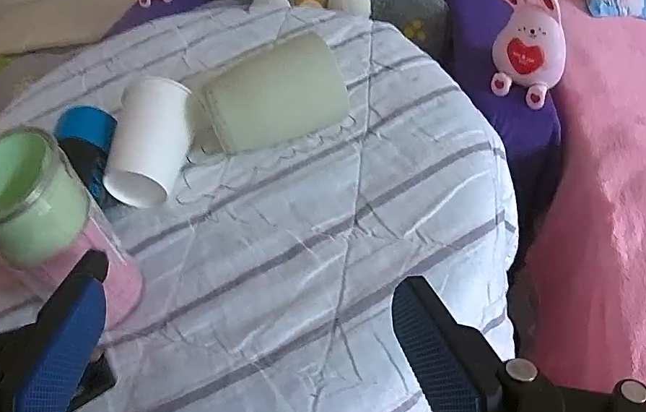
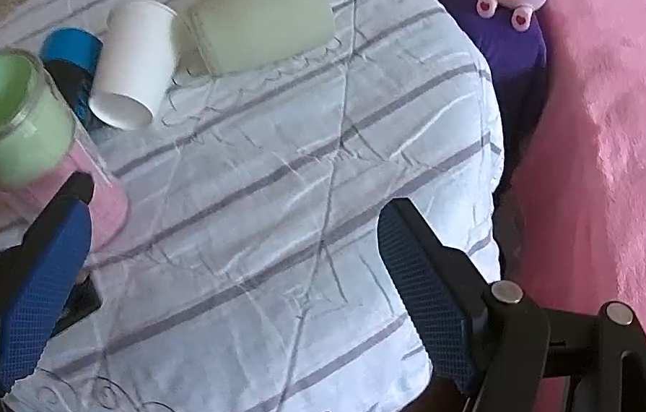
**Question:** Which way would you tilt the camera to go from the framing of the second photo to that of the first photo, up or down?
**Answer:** Up

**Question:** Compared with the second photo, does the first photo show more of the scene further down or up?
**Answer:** Up

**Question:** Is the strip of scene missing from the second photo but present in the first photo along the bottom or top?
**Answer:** Top

